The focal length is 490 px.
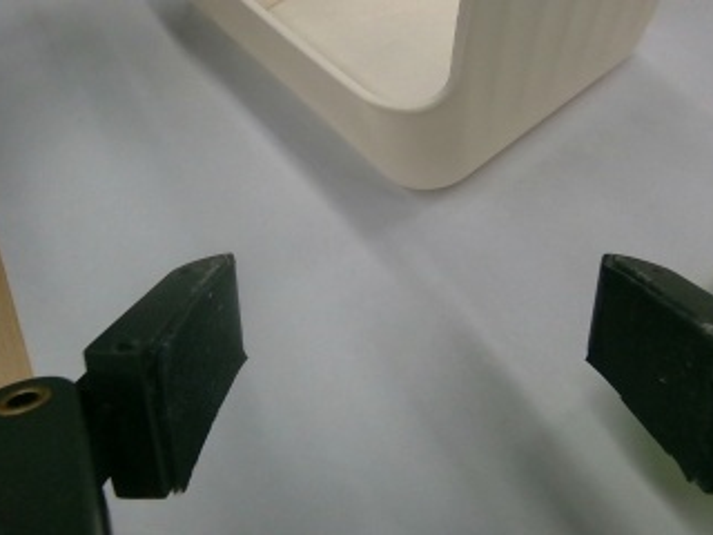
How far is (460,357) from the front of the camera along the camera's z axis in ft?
0.480

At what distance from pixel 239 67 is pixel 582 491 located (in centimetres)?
23.4

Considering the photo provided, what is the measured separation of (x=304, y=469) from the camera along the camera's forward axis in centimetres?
13.9

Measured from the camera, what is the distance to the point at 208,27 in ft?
0.889

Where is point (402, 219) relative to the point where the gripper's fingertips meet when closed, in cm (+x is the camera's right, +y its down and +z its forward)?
(0.1, -2.4, 6.7)

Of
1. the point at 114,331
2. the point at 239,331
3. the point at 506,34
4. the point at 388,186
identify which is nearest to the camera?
the point at 114,331

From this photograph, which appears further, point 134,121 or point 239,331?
point 134,121

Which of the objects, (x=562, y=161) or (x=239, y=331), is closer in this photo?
(x=239, y=331)

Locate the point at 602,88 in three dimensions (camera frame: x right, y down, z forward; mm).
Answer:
(102, -74, 193)

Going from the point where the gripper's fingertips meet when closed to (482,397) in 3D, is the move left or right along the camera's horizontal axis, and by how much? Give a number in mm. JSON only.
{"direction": "right", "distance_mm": 20}

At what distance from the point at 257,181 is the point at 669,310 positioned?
16.4cm

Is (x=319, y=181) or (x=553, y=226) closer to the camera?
(x=553, y=226)

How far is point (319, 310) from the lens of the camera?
165 mm

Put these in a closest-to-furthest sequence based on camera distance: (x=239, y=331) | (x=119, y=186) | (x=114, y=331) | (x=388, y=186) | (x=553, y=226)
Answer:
(x=114, y=331) → (x=239, y=331) → (x=553, y=226) → (x=388, y=186) → (x=119, y=186)

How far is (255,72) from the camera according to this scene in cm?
24.3

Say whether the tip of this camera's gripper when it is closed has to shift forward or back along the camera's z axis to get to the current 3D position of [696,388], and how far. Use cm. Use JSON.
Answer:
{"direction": "back", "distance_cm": 4.3}

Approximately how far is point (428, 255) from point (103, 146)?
16.7cm

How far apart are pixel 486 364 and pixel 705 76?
155 millimetres

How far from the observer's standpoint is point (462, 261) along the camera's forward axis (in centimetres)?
16.4

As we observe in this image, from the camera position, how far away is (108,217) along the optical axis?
0.210 metres

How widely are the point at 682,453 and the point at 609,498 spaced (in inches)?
2.26

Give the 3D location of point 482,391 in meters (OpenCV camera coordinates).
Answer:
(0.037, 0.036, 0.140)

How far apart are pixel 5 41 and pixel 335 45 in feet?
0.684

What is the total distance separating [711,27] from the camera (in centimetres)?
20.0

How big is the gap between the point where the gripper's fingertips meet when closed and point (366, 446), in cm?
5.4

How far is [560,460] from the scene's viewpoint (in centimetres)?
12.6

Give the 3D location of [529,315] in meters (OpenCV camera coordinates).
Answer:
(0.054, 0.015, 0.149)
